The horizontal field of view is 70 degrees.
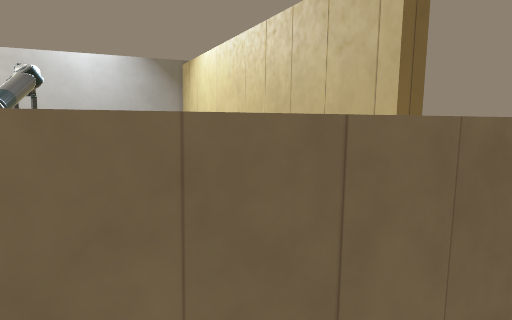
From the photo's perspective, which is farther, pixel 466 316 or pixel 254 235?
pixel 466 316

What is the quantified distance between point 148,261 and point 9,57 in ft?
12.730

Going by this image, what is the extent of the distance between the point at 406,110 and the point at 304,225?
2.536ft

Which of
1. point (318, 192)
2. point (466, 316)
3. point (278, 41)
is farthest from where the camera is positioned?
point (278, 41)

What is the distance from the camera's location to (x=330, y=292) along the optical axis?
741 millimetres

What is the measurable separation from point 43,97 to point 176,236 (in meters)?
3.781

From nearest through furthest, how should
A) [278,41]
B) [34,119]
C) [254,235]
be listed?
[34,119] → [254,235] → [278,41]

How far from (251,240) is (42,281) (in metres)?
0.328

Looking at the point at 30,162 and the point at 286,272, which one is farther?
the point at 286,272

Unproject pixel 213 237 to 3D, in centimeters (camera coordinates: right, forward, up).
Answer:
(-7.3, 62.3, -13.3)

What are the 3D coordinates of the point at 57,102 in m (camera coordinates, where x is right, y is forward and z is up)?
(-2.046, 3.752, 0.593)

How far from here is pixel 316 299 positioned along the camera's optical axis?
72.9 cm

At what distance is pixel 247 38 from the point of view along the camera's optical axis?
2423 mm

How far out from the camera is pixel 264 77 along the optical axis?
7.231 ft

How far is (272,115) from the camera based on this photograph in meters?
0.640

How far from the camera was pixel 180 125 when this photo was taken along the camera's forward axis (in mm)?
578

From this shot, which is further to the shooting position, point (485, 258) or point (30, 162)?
point (485, 258)

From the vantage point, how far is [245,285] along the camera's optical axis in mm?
660

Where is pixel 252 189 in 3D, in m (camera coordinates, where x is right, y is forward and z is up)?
(-0.006, 0.642, -0.052)

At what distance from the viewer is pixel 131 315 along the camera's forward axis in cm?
58.3

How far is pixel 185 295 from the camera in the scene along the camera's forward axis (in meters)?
0.616

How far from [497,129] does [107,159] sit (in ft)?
2.903

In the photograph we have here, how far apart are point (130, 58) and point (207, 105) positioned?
128.1cm
